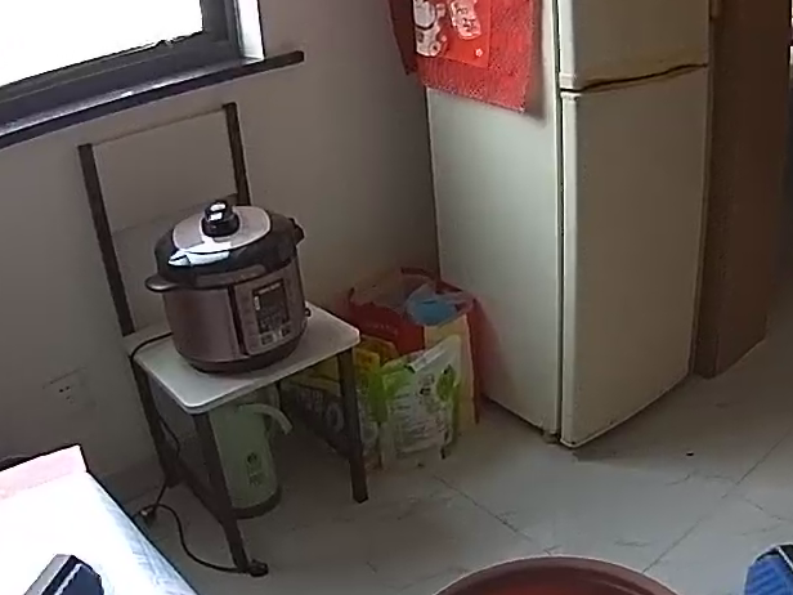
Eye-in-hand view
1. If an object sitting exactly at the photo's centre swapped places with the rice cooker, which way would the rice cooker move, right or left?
right
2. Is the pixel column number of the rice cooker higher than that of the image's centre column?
no
